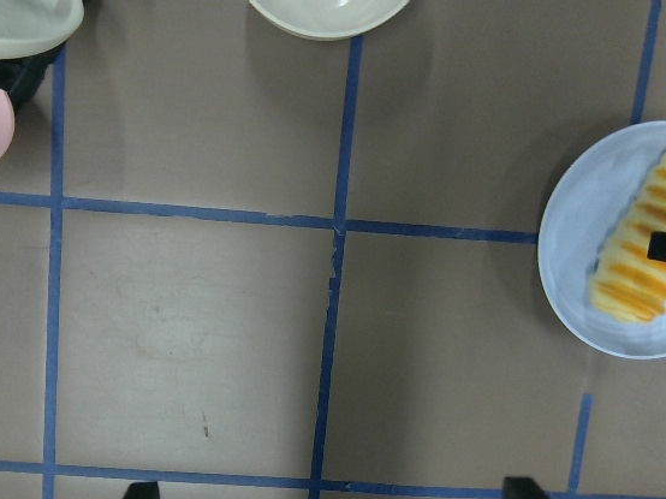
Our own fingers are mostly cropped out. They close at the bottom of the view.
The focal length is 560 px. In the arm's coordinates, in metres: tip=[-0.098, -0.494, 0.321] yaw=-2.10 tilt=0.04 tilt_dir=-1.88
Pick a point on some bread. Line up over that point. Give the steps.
Bread: pixel (626, 283)
Where the gripper would land: (288, 316)
Offset right in the image ≈ 0.274 m
Offset up in the image ≈ 0.027 m
Image right, in the arm's axes = (cos(yaw), sin(yaw)) = (cos(-2.10), sin(-2.10)) = (-0.505, -0.863)
Image up, in the arm's axes = (-sin(yaw), cos(yaw)) = (0.863, -0.505)
Move = offset right × image right + offset up × image up = 0.274 × (-0.505, -0.863) + 0.027 × (0.863, -0.505) = (-0.115, -0.250) m
New position = tip + move = (-0.098, -0.494) + (-0.115, -0.250) = (-0.213, -0.744) m
Length of the move = √((-0.115)² + (-0.250)²) = 0.275 m
Lined up before moving (within 0.02 m)? 0.275 ≥ 0.02, so no
